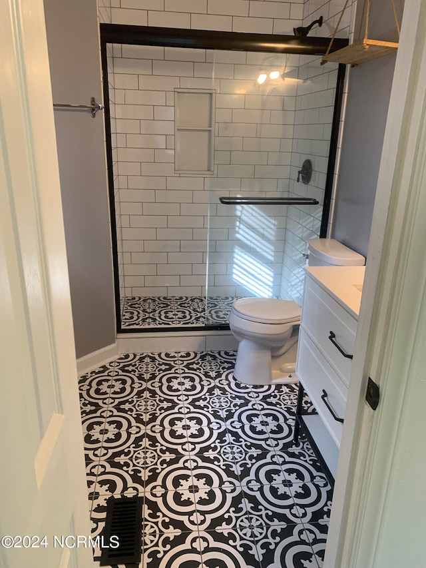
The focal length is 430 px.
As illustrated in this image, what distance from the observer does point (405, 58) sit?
755mm

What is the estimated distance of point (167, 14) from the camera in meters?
2.86

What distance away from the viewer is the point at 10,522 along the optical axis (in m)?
0.52

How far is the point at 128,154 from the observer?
333cm

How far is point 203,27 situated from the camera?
9.58 feet

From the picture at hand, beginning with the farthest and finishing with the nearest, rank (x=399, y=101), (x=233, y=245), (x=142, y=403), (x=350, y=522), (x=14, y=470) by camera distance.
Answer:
(x=233, y=245), (x=142, y=403), (x=350, y=522), (x=399, y=101), (x=14, y=470)

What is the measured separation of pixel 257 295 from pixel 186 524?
176cm

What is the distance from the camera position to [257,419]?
2.31m

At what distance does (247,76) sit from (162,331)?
1.77 m

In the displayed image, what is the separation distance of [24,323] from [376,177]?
1983 millimetres

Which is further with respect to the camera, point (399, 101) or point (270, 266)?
point (270, 266)

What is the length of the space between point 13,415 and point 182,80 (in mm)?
3167

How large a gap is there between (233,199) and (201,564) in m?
2.07

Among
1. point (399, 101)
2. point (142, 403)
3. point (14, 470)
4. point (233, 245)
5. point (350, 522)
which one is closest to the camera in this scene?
point (14, 470)

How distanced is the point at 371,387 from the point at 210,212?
2187 millimetres

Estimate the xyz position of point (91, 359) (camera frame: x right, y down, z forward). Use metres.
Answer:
(-0.78, 0.48, 2.73)

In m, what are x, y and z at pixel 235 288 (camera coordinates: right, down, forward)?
(0.16, 0.03, 3.12)

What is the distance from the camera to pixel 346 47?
79.0 inches

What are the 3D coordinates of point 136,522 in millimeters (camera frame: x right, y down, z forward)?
(-300, 931, 1668)

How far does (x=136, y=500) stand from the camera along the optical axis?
5.81ft

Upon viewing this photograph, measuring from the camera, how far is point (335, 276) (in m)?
1.81

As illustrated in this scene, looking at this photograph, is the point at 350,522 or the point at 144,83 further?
the point at 144,83

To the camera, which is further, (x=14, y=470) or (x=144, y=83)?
(x=144, y=83)
